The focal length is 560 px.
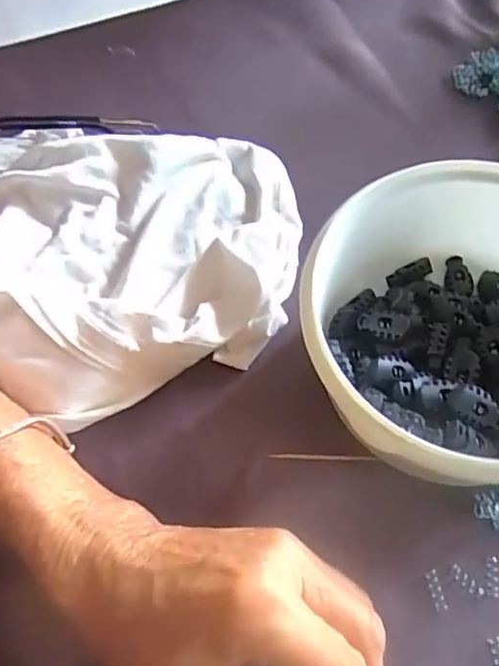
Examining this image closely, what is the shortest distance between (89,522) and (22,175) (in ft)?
0.74

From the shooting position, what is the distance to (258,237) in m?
0.33

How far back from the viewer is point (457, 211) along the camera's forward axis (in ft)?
1.00

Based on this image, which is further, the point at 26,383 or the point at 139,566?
the point at 26,383

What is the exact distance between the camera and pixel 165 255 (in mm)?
334

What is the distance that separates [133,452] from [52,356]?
6.5cm

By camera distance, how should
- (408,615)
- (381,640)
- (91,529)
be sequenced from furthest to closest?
1. (408,615)
2. (91,529)
3. (381,640)

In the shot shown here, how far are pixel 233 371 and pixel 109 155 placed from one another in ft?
0.50

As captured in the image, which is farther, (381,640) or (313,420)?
(313,420)

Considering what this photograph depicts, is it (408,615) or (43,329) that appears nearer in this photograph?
(408,615)

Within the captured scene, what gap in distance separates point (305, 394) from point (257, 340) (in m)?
0.04

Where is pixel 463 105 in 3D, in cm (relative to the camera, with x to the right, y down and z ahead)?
(16.0, -16.9, 40.4)

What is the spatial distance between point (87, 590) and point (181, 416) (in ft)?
0.39

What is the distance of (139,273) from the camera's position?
0.33 m

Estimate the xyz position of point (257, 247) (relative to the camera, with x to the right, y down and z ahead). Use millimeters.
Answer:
(6, -48, 323)

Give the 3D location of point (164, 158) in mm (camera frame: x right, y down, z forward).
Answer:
(-49, -104, 348)

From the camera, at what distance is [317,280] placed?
0.27 metres

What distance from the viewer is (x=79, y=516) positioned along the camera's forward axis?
23.2 cm

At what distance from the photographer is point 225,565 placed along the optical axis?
19.5 cm

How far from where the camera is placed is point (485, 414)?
250 mm

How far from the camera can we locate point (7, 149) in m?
0.40

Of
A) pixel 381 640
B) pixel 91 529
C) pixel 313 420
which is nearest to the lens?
pixel 381 640

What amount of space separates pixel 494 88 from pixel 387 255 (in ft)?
0.57
